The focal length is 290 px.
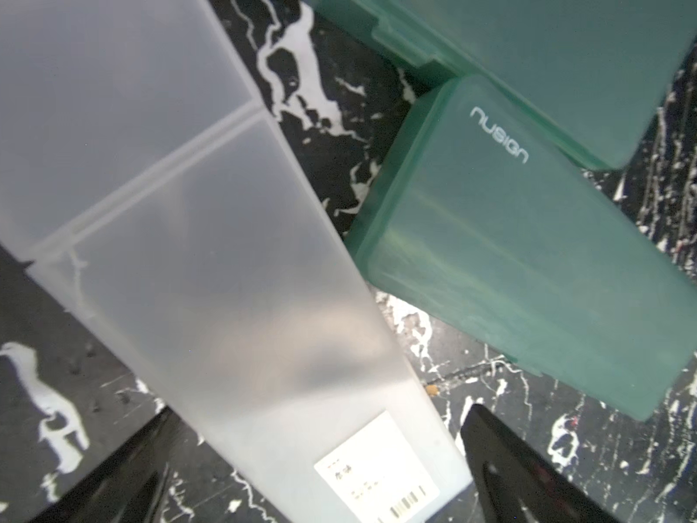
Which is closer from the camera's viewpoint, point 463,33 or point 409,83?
point 463,33

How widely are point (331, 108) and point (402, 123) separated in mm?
28

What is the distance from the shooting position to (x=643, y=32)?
0.341ft

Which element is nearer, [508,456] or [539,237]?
[508,456]

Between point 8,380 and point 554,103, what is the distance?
0.652 feet

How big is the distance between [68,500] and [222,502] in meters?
0.09

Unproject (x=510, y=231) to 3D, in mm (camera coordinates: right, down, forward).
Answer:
(56, -10, 107)

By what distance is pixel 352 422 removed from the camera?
9.9 cm

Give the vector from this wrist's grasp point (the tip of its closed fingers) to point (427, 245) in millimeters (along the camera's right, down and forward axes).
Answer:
(32, -53, 0)

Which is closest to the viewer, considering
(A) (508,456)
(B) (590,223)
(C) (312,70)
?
(A) (508,456)

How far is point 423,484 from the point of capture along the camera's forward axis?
0.386ft

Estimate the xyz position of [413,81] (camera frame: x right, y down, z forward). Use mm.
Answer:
(23, -61, 107)

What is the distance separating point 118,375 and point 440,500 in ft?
0.43

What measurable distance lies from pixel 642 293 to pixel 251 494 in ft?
0.64

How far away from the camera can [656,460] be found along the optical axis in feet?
0.82

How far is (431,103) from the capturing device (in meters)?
0.09

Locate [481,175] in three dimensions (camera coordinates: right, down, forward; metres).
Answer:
(0.042, -0.026, 0.096)

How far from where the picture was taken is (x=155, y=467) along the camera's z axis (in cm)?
7.9

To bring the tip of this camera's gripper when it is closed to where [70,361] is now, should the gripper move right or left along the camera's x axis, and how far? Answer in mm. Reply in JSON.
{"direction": "left", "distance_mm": 87}

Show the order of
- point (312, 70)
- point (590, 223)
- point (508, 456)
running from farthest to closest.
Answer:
point (590, 223) → point (312, 70) → point (508, 456)

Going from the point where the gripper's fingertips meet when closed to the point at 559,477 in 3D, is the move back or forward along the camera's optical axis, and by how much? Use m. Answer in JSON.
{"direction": "back", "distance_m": 0.028}

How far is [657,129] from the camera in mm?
155

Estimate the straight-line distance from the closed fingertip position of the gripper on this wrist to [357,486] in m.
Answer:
0.03

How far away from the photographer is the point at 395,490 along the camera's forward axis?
114 mm

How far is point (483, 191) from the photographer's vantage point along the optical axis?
98 mm

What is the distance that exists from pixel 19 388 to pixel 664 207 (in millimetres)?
300

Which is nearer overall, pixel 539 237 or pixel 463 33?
pixel 463 33
